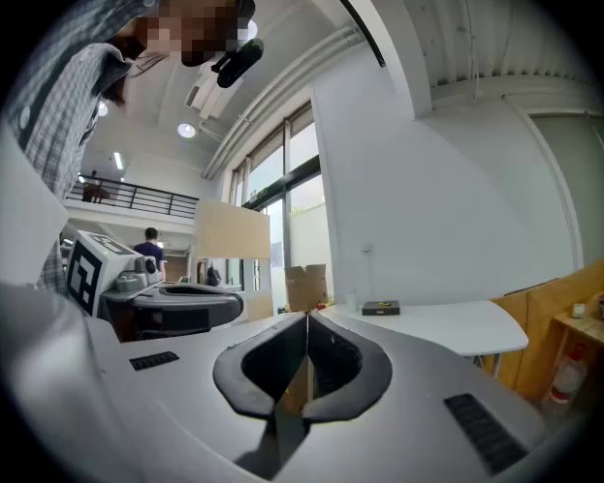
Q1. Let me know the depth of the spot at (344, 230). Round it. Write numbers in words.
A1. Five feet

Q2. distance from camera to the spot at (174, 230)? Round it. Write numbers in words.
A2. Thirteen feet

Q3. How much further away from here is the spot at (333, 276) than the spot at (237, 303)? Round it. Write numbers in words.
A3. Four feet

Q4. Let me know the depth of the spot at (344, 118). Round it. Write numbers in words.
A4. Five feet

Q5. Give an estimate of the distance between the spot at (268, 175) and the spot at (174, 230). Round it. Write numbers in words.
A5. Twelve feet

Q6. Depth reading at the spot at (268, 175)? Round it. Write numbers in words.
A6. Ten feet

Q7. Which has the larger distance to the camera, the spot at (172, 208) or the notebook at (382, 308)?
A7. The spot at (172, 208)

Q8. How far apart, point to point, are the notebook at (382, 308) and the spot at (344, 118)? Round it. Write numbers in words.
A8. Seven feet

